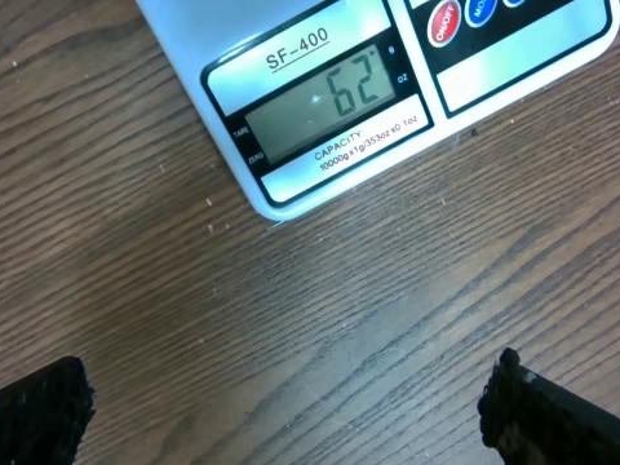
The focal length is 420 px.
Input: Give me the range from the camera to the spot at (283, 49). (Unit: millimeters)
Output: about 140 millimeters
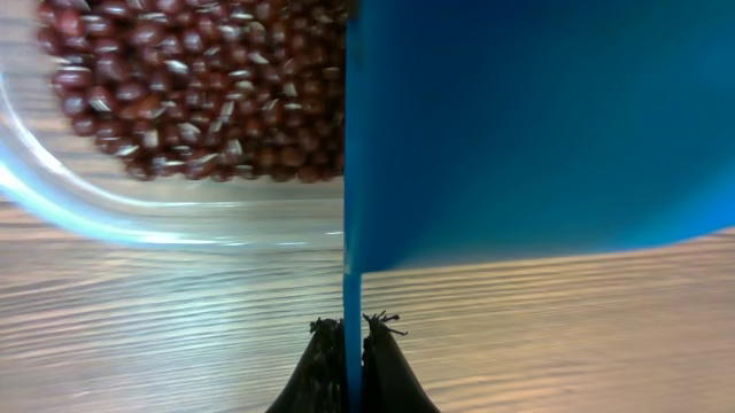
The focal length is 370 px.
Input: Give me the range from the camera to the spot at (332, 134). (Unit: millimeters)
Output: about 125 millimeters
